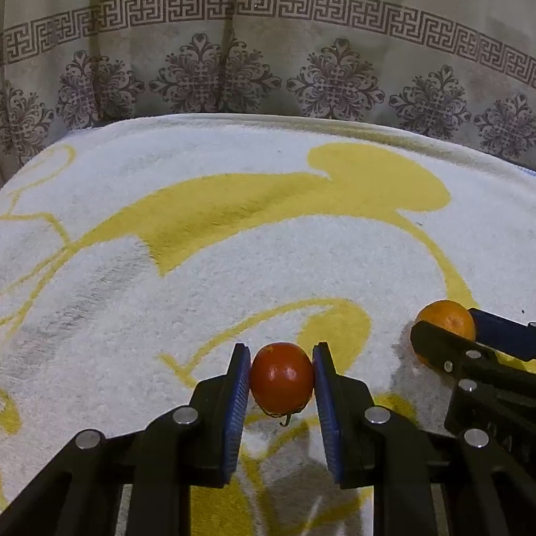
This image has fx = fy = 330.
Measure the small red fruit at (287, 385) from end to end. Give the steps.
Real size: about 2.6 cm
Edges: (256, 353), (306, 405)
Size in the image = sqrt((306 - 256)^2 + (405 - 353)^2) = 72 px
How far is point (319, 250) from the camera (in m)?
0.230
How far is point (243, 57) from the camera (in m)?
0.359
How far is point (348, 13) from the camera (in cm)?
32.5
